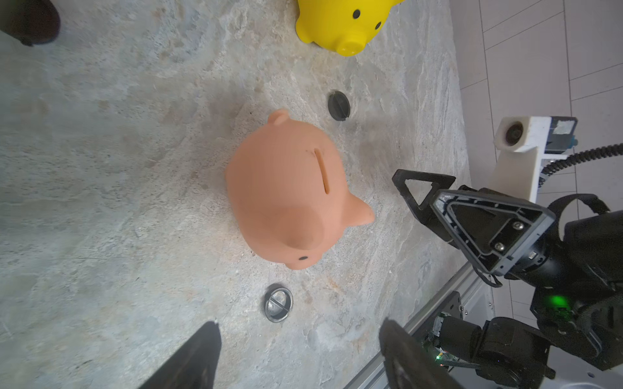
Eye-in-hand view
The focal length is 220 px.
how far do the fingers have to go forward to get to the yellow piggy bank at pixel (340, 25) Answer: 8.8 in
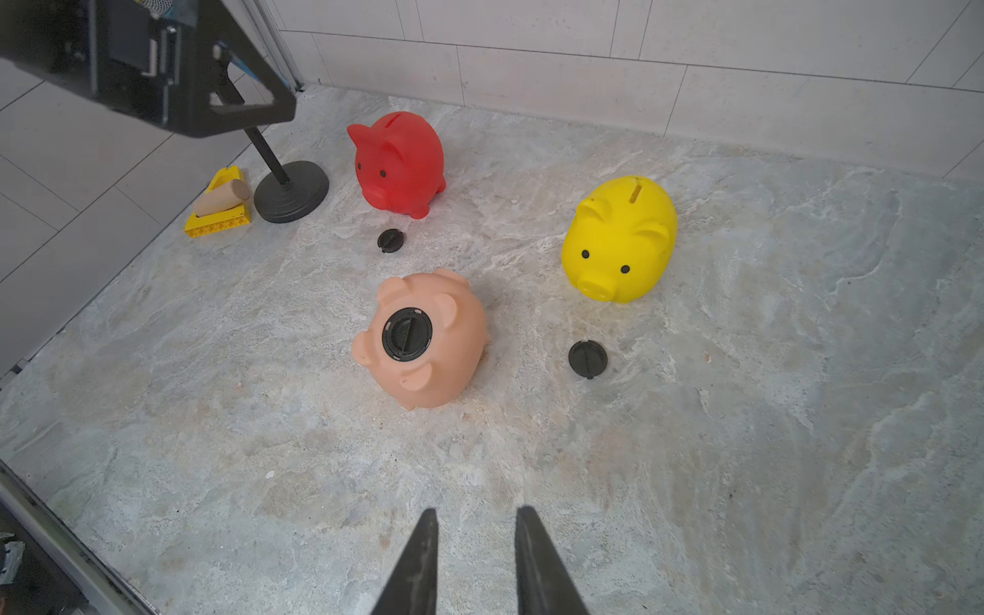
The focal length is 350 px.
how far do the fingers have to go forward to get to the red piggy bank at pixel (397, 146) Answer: 15.0 in
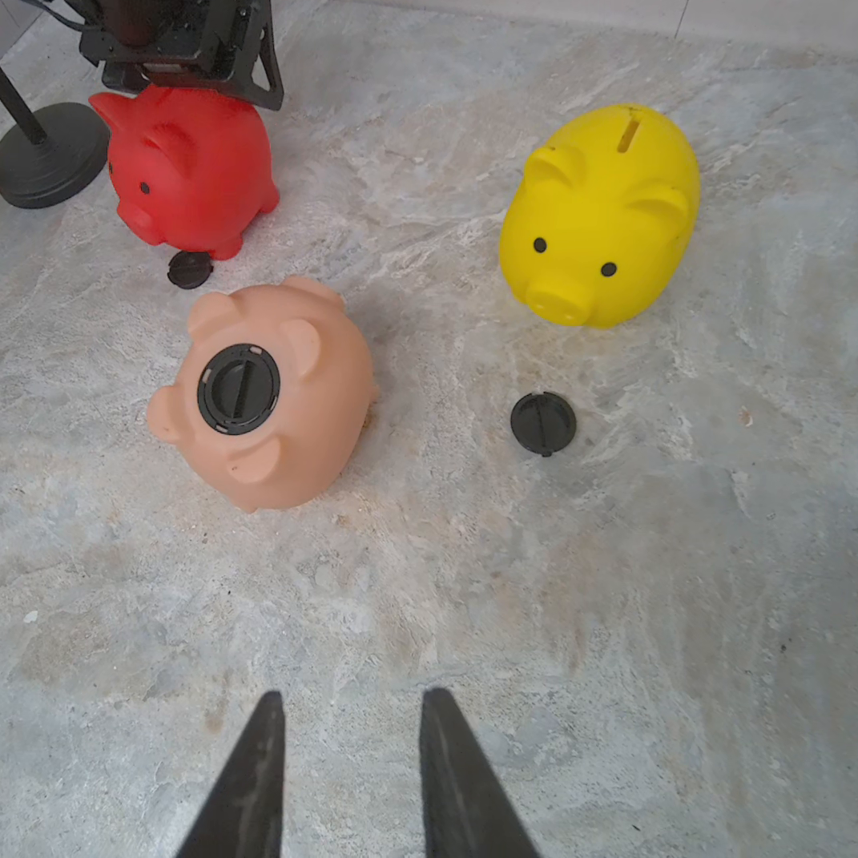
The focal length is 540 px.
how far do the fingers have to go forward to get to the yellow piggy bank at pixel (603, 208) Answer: 8.8 in
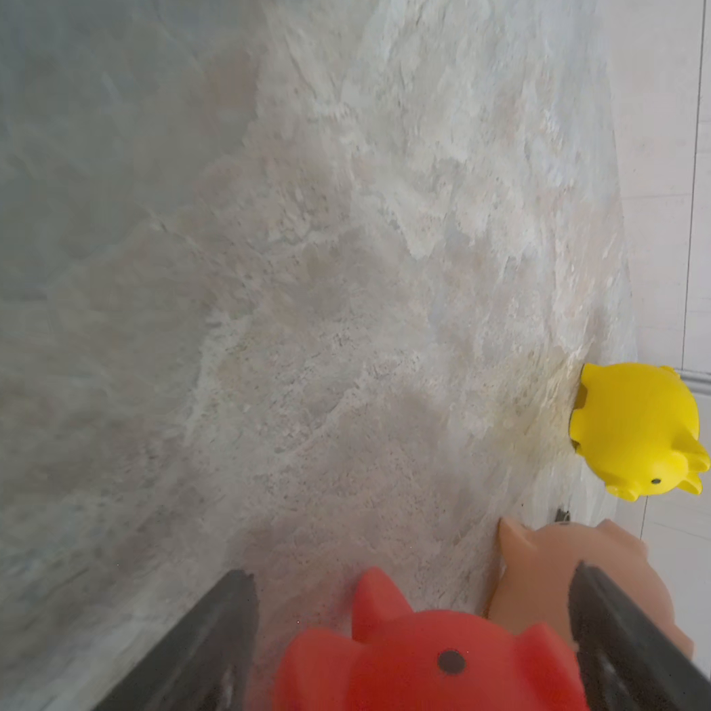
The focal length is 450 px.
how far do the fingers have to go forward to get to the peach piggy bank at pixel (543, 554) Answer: 4.6 in
